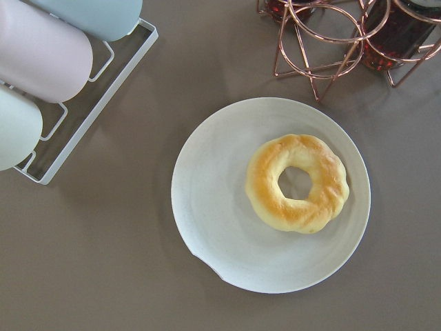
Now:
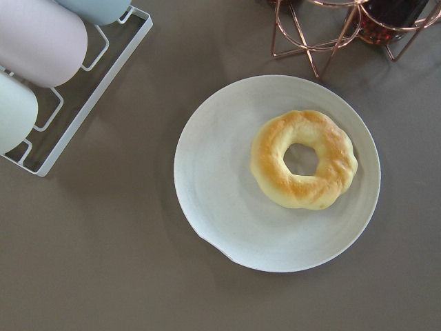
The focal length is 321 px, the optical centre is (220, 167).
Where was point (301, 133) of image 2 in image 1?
[296, 157]
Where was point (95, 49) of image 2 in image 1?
[100, 60]
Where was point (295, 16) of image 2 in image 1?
[299, 35]
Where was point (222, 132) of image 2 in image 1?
[221, 150]
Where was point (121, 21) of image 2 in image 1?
[127, 33]
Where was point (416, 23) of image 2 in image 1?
[420, 48]
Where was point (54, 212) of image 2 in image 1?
[54, 219]
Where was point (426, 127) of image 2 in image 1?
[421, 156]
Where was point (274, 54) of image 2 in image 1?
[276, 74]
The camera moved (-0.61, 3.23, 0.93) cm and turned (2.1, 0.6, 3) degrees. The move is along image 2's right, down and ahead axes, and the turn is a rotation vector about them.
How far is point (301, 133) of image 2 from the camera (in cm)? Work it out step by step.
Same point in image 1: (296, 157)
Lens distortion: small
Corrected for the turn = (296, 157) rotated by (-2.1, -0.6, -3) degrees = (292, 165)
Parallax in y = 165 - 133 = 32 px
Pixels from centre = 165 - 167 = -2 px
Depth = (focal length × move down - pixels from centre × move ahead) / parallax = (321 × 3.23 - (-2) × 0.93) / 32 = (1036.83 - (-1.86)) / 32 = 1038.69 / 32 = 32.5 cm
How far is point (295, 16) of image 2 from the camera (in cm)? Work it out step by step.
Same point in image 1: (299, 35)
Lens distortion: small
Corrected for the turn = (299, 35) rotated by (-2.1, -0.6, -3) degrees = (288, 45)
Parallax in y = 45 - 16 = 29 px
Pixels from centre = 45 - 167 = -122 px
Depth = (focal length × move down - pixels from centre × move ahead) / parallax = (321 × 3.23 - (-122) × 0.93) / 29 = (1036.83 - (-113.46)) / 29 = 1150.29 / 29 = 39.7 cm
